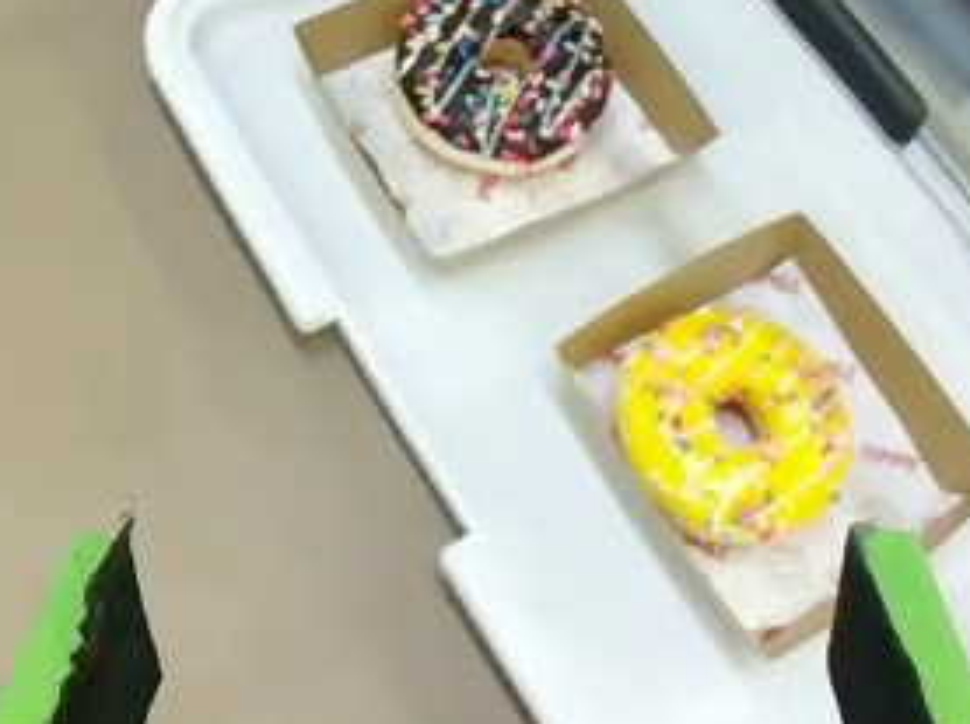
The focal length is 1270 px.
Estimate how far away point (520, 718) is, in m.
0.430
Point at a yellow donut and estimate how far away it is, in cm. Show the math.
Location: (716, 358)
Opposite edges: (682, 315), (787, 525)
Size in pixels = √((787 − 682)² + (525 − 315)²) = 235 px
Physical size ≈ 8.9 cm
Distance = focal length × physical size / size in pixels = 1270 × 8.9 / 235 = 48.1 cm
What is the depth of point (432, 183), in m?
0.529
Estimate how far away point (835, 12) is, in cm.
35.1
